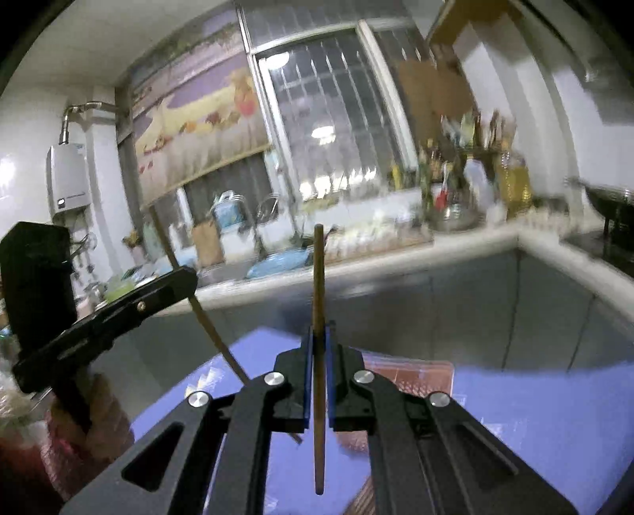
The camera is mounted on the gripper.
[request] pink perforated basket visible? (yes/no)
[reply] yes
